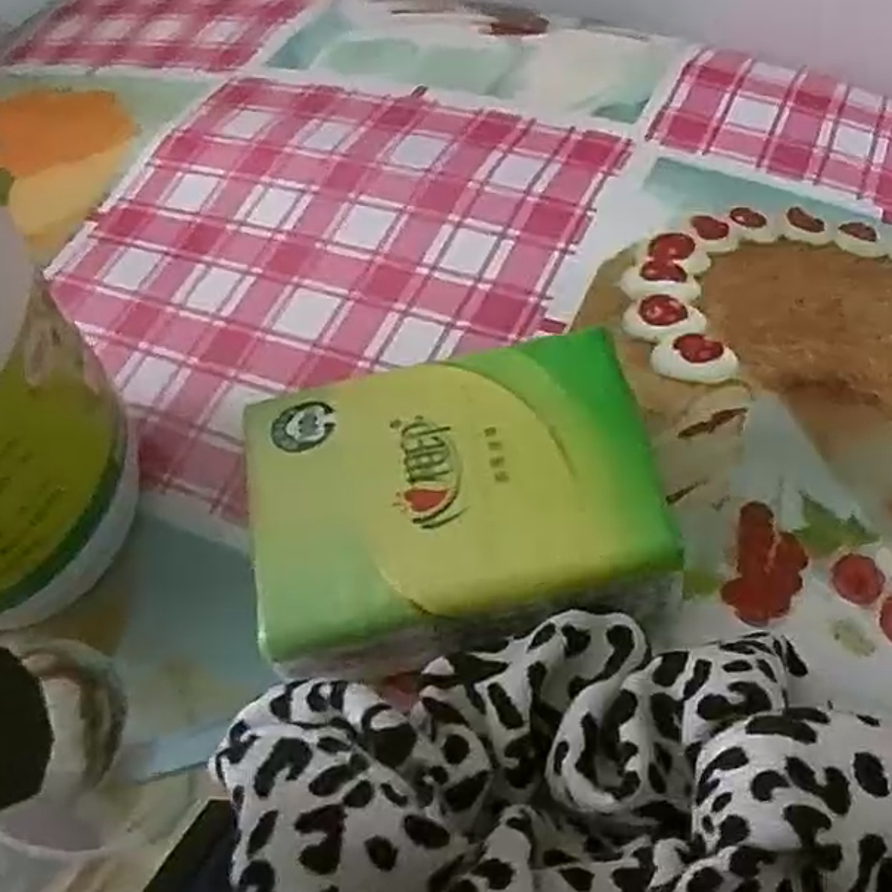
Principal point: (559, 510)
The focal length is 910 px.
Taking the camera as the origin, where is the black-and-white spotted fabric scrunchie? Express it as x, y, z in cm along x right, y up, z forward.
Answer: (0.1, -3.2, 11.1)
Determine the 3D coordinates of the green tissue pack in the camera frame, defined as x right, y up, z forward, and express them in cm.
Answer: (-1.9, 0.9, 13.3)
